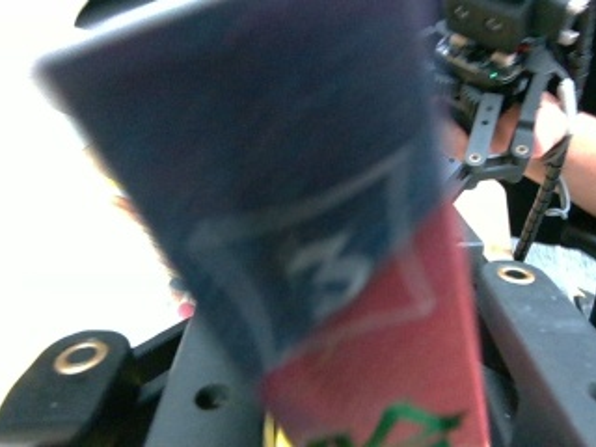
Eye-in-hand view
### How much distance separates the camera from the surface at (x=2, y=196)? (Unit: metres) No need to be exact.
0.30 metres

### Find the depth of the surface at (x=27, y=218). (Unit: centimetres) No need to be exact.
29 centimetres

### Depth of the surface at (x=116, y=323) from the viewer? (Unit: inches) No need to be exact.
9 inches

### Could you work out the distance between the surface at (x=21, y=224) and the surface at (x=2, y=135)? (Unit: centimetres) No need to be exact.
12 centimetres

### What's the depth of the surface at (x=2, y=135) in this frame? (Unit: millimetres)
356 millimetres

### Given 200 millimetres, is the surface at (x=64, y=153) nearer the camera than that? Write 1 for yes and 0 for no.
0

